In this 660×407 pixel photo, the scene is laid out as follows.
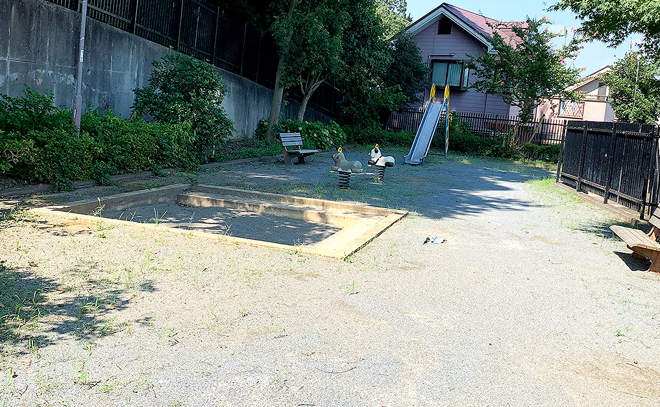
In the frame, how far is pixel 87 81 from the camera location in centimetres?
1165

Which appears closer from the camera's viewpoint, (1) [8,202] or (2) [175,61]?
(1) [8,202]

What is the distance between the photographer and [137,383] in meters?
3.46

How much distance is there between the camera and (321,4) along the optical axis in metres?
18.7

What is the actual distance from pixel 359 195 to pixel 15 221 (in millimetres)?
6022

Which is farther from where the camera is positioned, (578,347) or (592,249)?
(592,249)

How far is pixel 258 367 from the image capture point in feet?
12.5

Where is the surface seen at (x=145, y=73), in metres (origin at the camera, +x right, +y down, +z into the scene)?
(-4.19, -2.95, 13.71)

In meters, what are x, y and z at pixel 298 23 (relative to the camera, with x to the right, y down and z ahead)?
(-0.93, -5.42, 18.14)

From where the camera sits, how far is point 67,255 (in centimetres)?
576

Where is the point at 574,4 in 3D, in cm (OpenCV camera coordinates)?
(404, -329, 1005)

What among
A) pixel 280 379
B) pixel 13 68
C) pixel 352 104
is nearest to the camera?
pixel 280 379

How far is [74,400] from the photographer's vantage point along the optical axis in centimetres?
323

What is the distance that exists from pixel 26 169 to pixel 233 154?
25.7 ft

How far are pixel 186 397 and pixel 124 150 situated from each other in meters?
7.45

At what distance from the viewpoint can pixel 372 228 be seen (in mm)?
8104

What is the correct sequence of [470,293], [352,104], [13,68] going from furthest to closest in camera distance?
1. [352,104]
2. [13,68]
3. [470,293]

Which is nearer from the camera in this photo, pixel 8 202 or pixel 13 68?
pixel 8 202

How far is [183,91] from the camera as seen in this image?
12.8m

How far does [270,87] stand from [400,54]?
40.3 ft

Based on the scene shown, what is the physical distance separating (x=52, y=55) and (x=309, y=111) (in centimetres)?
1620

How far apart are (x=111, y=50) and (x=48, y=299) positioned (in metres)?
8.94

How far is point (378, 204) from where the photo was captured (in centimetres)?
1035
